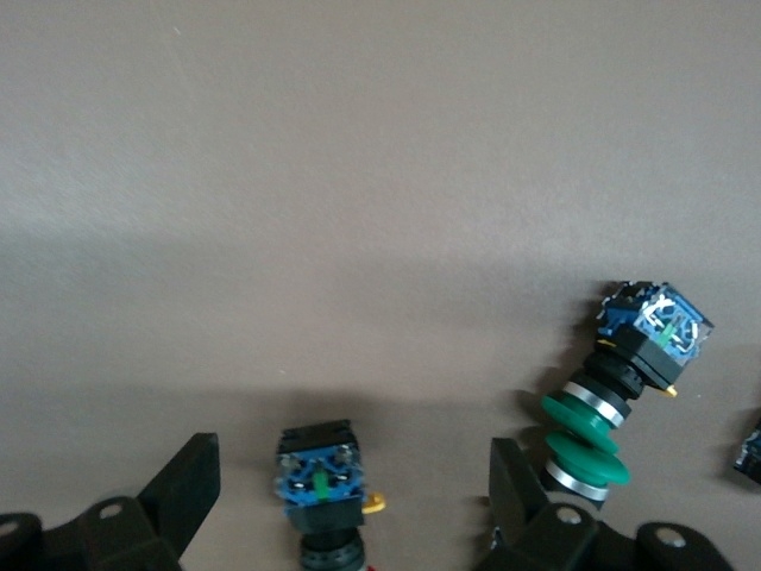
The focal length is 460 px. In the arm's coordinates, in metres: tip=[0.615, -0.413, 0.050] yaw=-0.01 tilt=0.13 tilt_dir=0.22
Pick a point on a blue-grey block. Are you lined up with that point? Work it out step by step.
Blue-grey block: pixel (319, 482)
Spot straight below the gripper: (349, 428)
Offset right in the image ≈ -0.014 m
Offset up in the image ≈ -0.017 m
Image right, in the arm's axes = (cos(yaw), sin(yaw)) = (cos(-0.01), sin(-0.01)) = (1.000, -0.010)
Image up, in the arm's axes = (-sin(yaw), cos(yaw)) = (0.010, 1.000)
Move = offset right × image right + offset up × image up = -0.014 × (1.000, -0.010) + (-0.017) × (0.010, 1.000) = (-0.014, -0.017) m
New position = tip + move = (0.615, -0.413) + (-0.014, -0.017) = (0.601, -0.430) m
Distance to move = √((-0.014)² + (-0.017)²) = 0.022 m
Lined up (within 0.02 m)? 0.022 ≥ 0.02, so no
